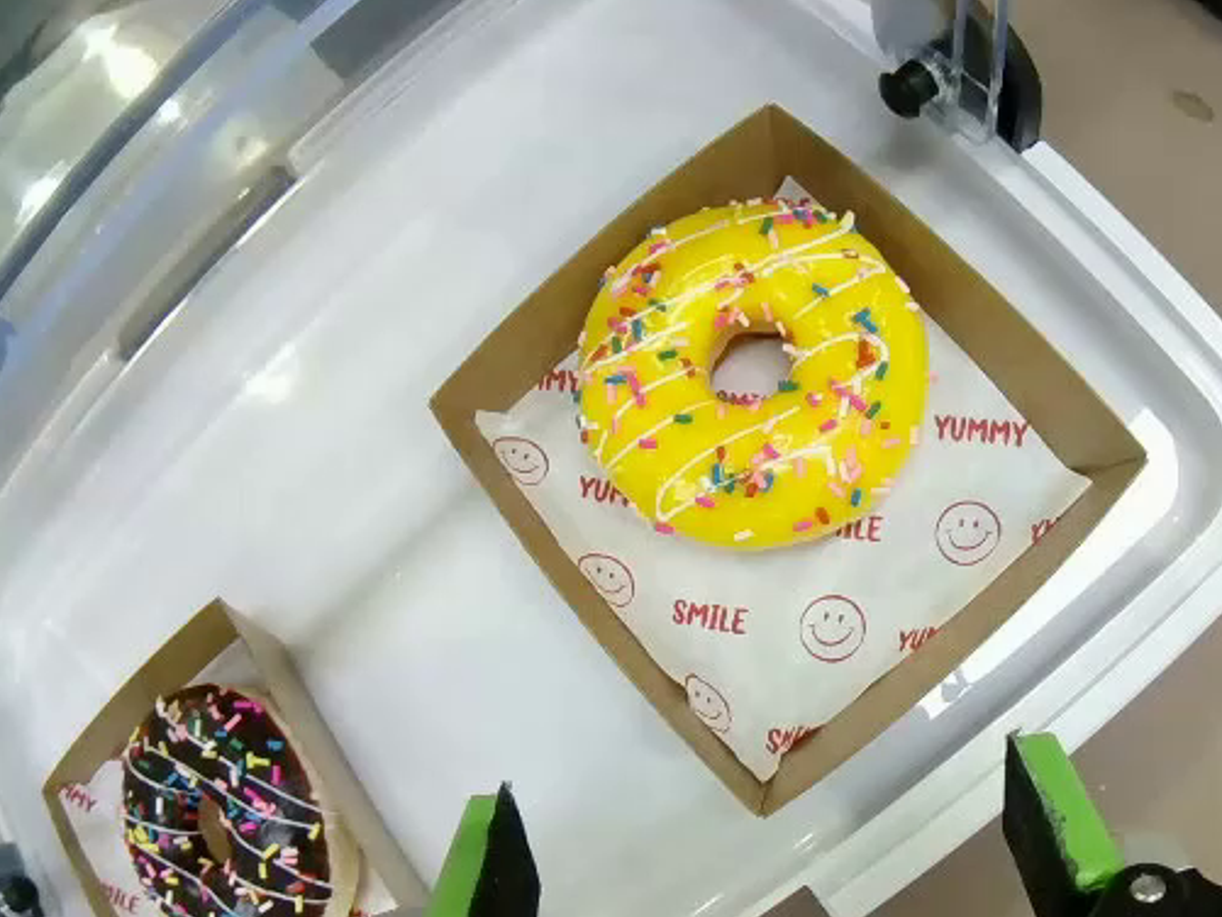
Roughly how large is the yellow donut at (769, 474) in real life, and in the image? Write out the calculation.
Actual span ≈ 9.0 cm
Edges: (752, 201), (752, 547)
Apparent span = 547 − 201 = 346 px
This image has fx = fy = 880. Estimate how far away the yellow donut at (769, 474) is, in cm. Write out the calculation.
Depth = focal length × actual span / apparent span = 880 × 9.0 / 346 = 22.9 cm
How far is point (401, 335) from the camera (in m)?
0.27
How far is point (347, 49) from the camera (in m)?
0.25
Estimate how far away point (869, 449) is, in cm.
21.1
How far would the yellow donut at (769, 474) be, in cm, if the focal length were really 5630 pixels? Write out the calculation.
Depth = focal length × actual span / apparent span = 5630 × 9.0 / 346 = 146.4 cm
